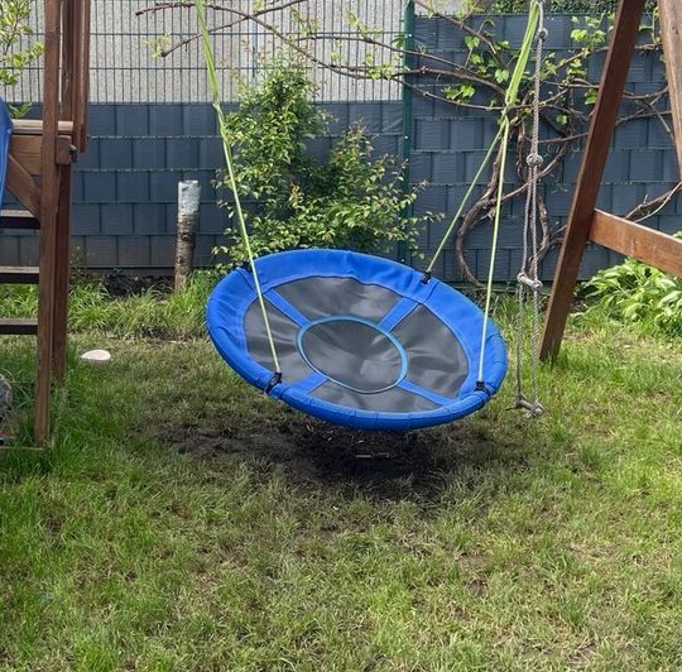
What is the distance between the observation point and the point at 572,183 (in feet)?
21.2

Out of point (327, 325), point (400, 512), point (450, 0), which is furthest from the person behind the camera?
point (450, 0)

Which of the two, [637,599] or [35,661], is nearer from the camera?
[35,661]

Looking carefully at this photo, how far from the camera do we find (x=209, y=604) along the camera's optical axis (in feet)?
9.14

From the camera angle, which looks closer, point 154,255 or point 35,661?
point 35,661

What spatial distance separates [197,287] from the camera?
594 centimetres

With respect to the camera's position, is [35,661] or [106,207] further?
[106,207]

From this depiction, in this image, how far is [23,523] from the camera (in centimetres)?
311

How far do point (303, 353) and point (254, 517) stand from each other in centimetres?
76

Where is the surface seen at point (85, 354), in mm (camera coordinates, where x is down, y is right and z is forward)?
(95, -1291, 5160)

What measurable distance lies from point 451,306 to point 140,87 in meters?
3.09

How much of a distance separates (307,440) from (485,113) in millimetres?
2927

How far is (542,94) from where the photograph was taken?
249 inches

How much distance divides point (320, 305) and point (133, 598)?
5.72ft

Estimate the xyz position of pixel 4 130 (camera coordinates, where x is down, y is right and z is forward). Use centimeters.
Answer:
(-69, -113, 337)

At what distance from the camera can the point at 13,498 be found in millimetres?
3253

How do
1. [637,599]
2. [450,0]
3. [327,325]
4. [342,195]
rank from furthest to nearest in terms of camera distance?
[450,0] > [342,195] > [327,325] > [637,599]

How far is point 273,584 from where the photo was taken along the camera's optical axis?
293 centimetres

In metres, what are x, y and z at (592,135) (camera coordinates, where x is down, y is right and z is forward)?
(-0.83, 1.04, 4.37)

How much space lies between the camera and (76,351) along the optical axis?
205 inches

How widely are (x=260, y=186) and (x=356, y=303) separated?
1836 millimetres

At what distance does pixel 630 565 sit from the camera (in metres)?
3.17

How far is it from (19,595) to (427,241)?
4.12 m
